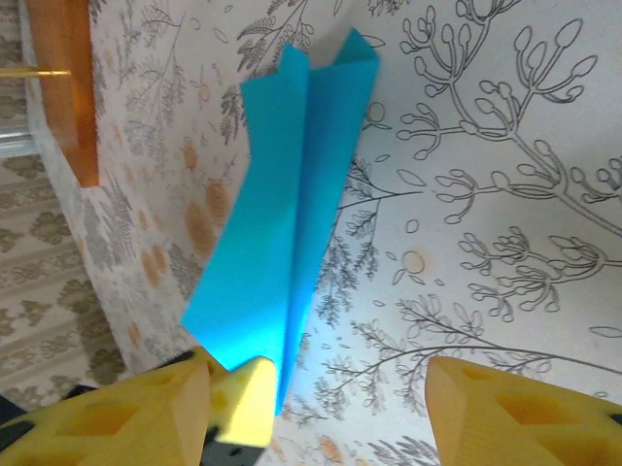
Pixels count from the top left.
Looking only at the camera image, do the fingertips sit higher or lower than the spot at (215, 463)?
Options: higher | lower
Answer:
higher
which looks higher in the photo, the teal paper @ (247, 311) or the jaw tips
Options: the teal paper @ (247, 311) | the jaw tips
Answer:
the teal paper @ (247, 311)
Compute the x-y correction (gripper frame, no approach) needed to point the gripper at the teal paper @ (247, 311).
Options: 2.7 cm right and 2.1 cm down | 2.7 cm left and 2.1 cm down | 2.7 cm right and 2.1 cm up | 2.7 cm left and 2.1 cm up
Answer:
2.7 cm left and 2.1 cm down
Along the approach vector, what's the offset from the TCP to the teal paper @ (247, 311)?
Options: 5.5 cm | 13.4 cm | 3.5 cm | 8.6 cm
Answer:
5.5 cm
